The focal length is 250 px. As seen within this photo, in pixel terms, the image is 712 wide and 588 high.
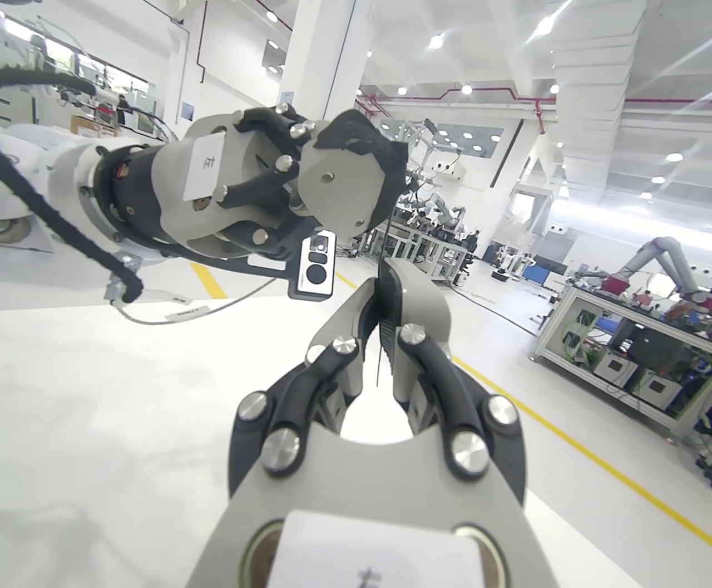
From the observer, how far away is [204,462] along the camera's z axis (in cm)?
28.2

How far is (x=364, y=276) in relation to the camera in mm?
3394

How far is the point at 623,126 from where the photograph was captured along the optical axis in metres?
4.562

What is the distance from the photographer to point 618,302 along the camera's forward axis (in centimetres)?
256.7

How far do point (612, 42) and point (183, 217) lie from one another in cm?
515.4

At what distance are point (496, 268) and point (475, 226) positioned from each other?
4.171ft

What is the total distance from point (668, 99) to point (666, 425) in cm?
476.9

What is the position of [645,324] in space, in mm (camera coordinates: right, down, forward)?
(2608, 485, 2411)

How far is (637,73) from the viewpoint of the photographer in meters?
3.704

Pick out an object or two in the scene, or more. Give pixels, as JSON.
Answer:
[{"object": "zip tie", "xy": [379, 362]}]

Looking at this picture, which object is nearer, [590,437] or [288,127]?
[288,127]

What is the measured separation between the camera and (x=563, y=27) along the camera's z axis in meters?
3.213

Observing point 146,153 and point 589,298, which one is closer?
point 146,153

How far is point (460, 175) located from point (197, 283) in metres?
6.271

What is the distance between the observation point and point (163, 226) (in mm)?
127

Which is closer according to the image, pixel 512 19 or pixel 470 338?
pixel 470 338

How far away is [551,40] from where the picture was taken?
141.93 inches

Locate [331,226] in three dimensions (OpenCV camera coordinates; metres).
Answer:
(-0.024, -0.025, 0.130)
